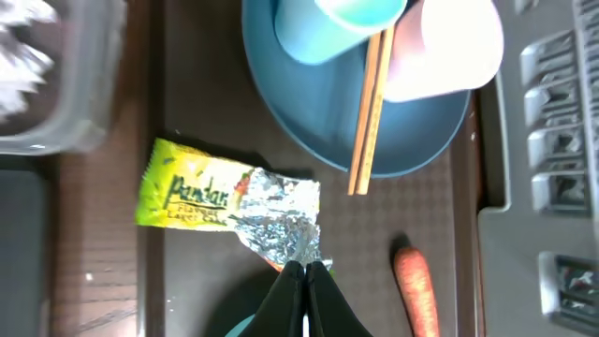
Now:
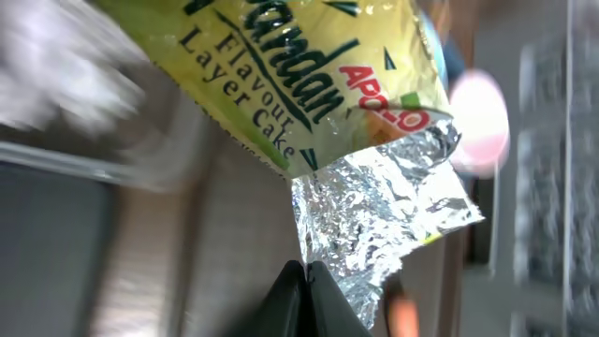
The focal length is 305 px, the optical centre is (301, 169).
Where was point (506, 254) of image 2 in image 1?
[523, 183]
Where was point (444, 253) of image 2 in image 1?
[452, 194]
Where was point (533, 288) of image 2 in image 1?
[558, 216]
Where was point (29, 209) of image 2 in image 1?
out of view
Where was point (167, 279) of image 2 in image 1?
[131, 266]
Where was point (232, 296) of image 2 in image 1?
[210, 274]
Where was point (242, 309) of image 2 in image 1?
[225, 286]
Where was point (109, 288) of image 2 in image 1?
[67, 285]
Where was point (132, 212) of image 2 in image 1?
[76, 200]
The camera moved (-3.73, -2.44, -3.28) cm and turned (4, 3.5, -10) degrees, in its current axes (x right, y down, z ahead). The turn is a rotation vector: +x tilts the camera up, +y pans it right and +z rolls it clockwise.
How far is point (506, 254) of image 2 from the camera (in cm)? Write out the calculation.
In image 1: (523, 183)
Lens distortion: small
With the camera's turn undone = (523, 183) rotated by (-4, -3.5, 10) degrees = (490, 239)
Shift in x = 490 − 506 = -16 px
Pixels from centre = 490 − 301 = 189 px
Depth = (focal length × move right − pixels from centre × move ahead) / shift = (305 × (-3.73) − 189 × (-3.28)) / (-16) = (-1137.65 − (-619.92)) / (-16) = -517.73 / (-16) = 32.4 cm
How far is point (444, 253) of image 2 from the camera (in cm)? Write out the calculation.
In image 1: (452, 194)
Lens distortion: small
With the camera's turn undone = (452, 194) rotated by (-4, -3.5, 10) degrees = (423, 238)
Shift in x = 423 − 444 = -21 px
Pixels from centre = 423 − 301 = 122 px
Depth = (focal length × move right − pixels from centre × move ahead) / shift = (305 × (-3.73) − 122 × (-3.28)) / (-21) = (-1137.65 − (-400.16)) / (-21) = -737.49 / (-21) = 35.1 cm
